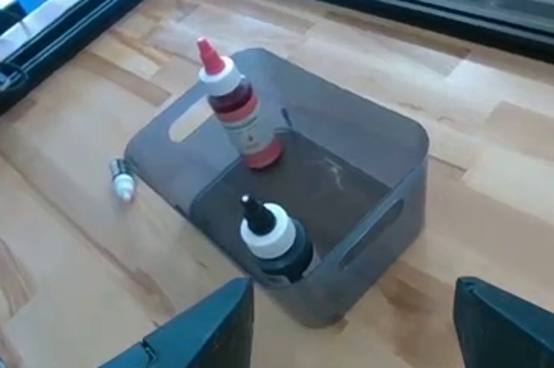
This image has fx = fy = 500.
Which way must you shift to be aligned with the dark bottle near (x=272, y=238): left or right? Left.
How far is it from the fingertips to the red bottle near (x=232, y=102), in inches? 11.3 inches.
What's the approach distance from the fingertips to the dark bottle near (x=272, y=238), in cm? 14.6 centimeters.
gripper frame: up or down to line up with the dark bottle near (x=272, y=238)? Down.
